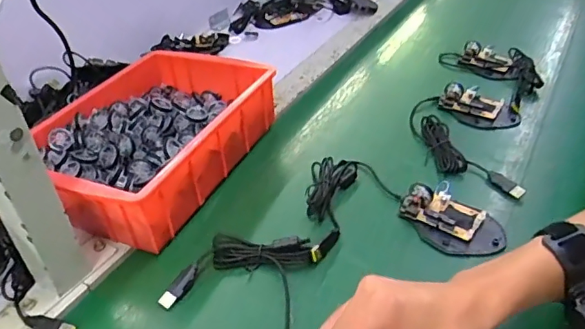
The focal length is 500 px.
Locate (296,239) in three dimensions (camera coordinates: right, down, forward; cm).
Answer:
(0.3, 7.3, 49.1)

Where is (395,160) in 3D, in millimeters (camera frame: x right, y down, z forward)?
(135, -5, 661)

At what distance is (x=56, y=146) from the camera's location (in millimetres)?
562

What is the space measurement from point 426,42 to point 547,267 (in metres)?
0.60

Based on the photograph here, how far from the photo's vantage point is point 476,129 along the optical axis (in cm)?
65.8

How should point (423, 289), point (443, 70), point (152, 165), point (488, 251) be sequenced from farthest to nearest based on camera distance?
1. point (443, 70)
2. point (152, 165)
3. point (488, 251)
4. point (423, 289)

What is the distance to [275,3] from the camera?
1.06m

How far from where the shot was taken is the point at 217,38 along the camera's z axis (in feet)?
3.01

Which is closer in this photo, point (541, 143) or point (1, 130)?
point (1, 130)

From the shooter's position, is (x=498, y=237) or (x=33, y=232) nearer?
(x=33, y=232)

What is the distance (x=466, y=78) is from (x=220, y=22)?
0.49 m

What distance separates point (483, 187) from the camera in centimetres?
57.2

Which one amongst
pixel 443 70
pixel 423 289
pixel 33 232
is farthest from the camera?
pixel 443 70

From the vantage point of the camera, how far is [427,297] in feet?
1.16

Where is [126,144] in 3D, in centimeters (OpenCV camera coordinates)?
(-18.4, -2.3, 56.0)

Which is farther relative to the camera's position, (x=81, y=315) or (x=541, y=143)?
(x=541, y=143)

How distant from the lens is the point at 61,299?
47.3 cm

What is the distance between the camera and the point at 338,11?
39.79 inches

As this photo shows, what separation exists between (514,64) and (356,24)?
0.31 m

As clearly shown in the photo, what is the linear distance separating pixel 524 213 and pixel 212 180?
34.6 cm

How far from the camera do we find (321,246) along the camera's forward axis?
1.630 ft

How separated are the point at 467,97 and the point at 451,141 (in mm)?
108

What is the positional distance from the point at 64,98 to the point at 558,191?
0.65 metres
